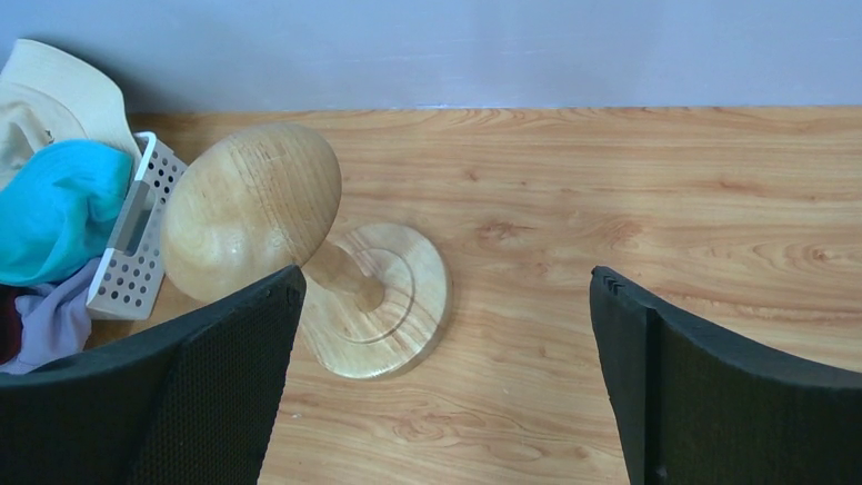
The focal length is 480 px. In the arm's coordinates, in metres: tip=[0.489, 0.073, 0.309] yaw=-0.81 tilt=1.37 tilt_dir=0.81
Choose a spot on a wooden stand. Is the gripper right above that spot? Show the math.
Wooden stand: pixel (253, 204)
Going straight down, the gripper lands at: (544, 401)
Error right in the image ≈ -0.131 m
Error up in the image ≈ 0.080 m
Image right, in the arm's axes = (cos(yaw), sin(yaw)) = (cos(-0.81), sin(-0.81)) = (0.689, -0.724)
Image up, in the arm's axes = (-sin(yaw), cos(yaw)) = (0.724, 0.689)
Move = error right × image right + error up × image up = -0.131 × (0.689, -0.724) + 0.080 × (0.724, 0.689) = (-0.032, 0.150) m
Goal = tip + move = (0.489, 0.073) + (-0.032, 0.150) = (0.457, 0.223) m
Length of the move = √((-0.032)² + 0.150²) = 0.153 m
Lined up (within 0.02 m)? 0.153 ≥ 0.02, so no
